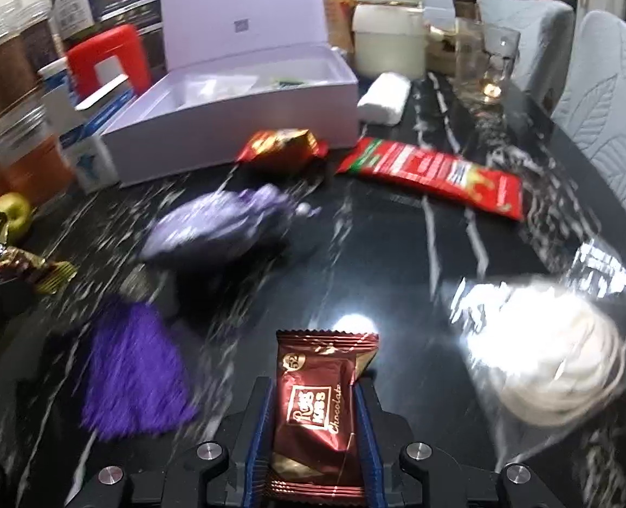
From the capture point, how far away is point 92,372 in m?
0.142

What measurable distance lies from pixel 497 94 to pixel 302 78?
261mm

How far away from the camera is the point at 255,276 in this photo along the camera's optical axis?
7.08 inches

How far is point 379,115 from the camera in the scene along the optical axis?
0.996 feet

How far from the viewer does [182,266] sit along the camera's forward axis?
0.504 feet

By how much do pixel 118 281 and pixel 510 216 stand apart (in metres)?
0.258

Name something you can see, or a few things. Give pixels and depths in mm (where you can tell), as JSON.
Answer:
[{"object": "clear plastic bag", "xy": [560, 356]}, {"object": "flat red printed sachet", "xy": [435, 176], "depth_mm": 218}, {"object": "deep purple thread tassel", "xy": [134, 375]}, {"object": "small glossy maroon chocolate wrapper", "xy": [317, 408], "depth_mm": 106}, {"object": "soft lavender fabric pouch", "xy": [218, 224], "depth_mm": 153}, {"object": "red-and-gold foil sweet", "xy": [279, 145], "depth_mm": 228}]

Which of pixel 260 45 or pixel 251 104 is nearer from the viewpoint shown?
pixel 251 104

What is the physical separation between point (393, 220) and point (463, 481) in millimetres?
164

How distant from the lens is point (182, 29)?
1.211 ft

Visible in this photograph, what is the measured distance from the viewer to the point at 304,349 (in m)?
0.121

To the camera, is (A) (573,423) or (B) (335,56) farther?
(B) (335,56)

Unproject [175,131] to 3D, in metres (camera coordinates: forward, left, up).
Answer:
(0.249, 0.113, 0.105)

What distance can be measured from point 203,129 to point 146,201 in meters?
0.076

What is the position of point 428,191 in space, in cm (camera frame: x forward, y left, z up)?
(21.8, -7.9, 4.4)

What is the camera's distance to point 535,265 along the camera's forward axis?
169 millimetres

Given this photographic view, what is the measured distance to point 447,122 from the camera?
0.312 meters

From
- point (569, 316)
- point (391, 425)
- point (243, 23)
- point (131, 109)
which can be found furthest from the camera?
point (243, 23)
